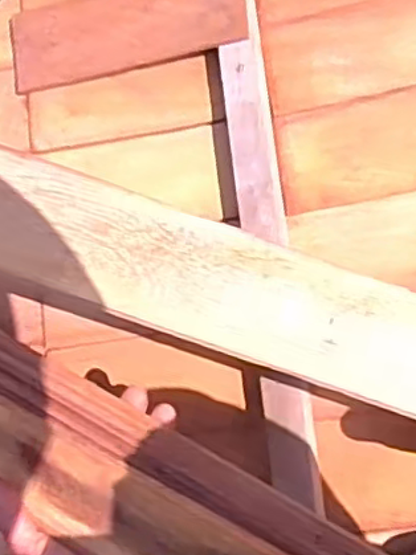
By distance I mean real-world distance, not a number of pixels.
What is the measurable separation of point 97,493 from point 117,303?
0.570 ft

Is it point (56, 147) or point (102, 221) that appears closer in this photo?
point (102, 221)

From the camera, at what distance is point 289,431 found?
52.5 centimetres

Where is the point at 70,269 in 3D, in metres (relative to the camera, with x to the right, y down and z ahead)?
(-0.069, -0.004, 0.390)

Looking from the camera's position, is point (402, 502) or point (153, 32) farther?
point (153, 32)

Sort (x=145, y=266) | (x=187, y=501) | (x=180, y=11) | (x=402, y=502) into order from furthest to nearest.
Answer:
(x=180, y=11) > (x=402, y=502) > (x=187, y=501) > (x=145, y=266)

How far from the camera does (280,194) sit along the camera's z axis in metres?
0.58

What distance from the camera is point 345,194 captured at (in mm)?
574

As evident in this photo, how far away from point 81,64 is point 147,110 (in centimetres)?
7.4

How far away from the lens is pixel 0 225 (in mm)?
398

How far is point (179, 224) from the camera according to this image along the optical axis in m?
0.42

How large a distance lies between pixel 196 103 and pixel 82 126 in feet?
0.34

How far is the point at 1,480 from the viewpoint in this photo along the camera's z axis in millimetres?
536

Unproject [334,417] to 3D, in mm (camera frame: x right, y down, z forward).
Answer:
(95, 105, 543)

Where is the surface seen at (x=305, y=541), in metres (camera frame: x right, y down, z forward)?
(0.059, 0.160, 0.439)

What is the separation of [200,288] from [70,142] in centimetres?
31.5

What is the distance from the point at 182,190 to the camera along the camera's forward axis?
614 mm

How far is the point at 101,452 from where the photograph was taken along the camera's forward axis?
49.4cm

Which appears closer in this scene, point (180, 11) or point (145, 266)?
point (145, 266)

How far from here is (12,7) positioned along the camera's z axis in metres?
0.70

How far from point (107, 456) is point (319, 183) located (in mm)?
260

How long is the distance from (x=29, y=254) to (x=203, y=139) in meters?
0.27

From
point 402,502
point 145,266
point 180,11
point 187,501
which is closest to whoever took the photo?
point 145,266
